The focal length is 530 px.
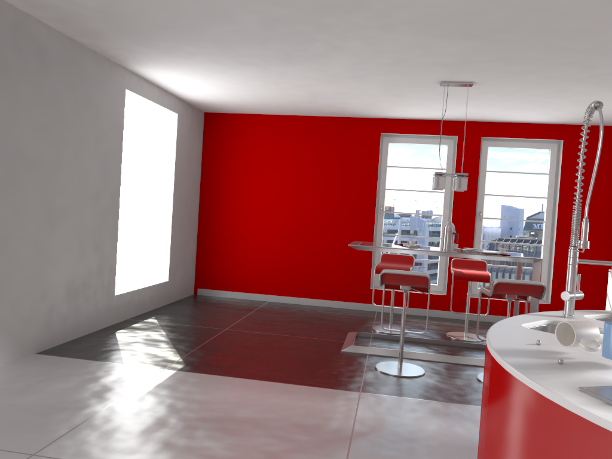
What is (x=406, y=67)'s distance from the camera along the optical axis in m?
4.66

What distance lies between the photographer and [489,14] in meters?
3.37

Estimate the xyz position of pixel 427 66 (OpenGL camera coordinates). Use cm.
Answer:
(106, 141, -460)

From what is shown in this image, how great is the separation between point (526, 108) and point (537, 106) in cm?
16

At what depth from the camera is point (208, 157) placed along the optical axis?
7518mm

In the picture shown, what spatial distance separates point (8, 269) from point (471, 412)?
344 cm

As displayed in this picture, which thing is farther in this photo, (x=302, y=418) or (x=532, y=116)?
(x=532, y=116)

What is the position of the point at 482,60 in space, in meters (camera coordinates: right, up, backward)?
(1.44, 1.38, -4.32)

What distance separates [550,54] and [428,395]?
2744mm

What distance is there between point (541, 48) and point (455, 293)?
12.3ft

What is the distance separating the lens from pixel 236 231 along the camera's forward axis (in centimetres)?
747

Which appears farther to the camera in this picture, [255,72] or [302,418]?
[255,72]

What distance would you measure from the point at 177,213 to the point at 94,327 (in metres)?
2.14

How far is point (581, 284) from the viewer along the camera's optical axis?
22.1 feet

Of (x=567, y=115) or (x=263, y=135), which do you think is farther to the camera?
(x=263, y=135)

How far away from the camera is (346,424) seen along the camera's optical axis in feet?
10.6

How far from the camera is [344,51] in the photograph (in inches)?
170

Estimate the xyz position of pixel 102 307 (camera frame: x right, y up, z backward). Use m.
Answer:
(-2.00, -0.77, -5.20)

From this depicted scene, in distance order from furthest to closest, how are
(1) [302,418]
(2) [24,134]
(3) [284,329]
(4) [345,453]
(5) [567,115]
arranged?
1. (5) [567,115]
2. (3) [284,329]
3. (2) [24,134]
4. (1) [302,418]
5. (4) [345,453]

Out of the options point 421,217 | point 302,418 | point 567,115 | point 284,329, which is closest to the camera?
point 302,418

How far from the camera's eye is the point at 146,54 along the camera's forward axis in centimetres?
477

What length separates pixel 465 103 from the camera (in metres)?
5.93

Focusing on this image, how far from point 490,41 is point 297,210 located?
3910 millimetres
